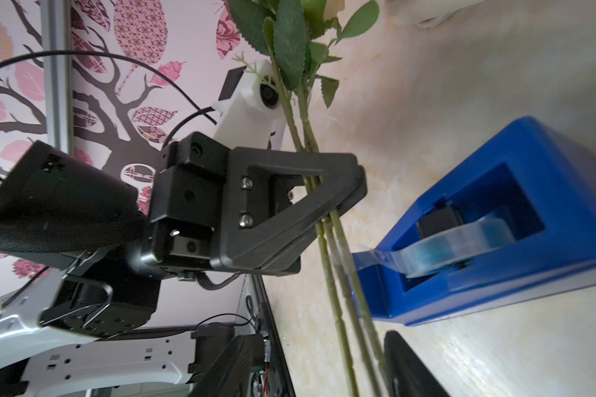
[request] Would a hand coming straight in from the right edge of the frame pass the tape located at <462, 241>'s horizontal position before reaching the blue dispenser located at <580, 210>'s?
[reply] no
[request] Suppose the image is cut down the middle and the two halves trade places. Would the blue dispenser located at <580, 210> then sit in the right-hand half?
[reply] no
